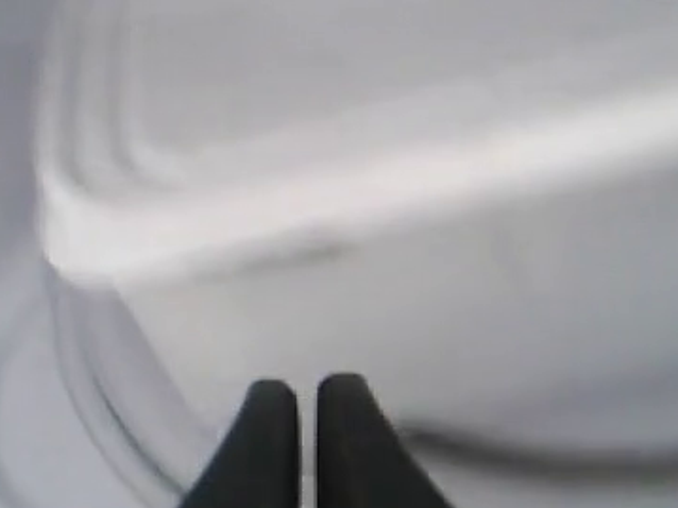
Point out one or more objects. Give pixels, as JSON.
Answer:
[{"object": "glass turntable", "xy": [74, 412]}, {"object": "white plastic container", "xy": [497, 159]}]

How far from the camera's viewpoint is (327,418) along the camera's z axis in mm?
103

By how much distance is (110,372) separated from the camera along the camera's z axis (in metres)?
0.195

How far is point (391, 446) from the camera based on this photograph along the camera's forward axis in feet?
0.319

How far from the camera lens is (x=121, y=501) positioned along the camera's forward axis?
7.09 inches

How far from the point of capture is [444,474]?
165 millimetres

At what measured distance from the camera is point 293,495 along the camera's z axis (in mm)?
92

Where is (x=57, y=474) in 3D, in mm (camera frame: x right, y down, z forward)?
(-56, 44, 189)

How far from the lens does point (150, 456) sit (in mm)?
182

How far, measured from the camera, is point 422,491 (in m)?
0.089

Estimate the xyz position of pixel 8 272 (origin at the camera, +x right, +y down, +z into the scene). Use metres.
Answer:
(-0.083, 0.005, 0.231)
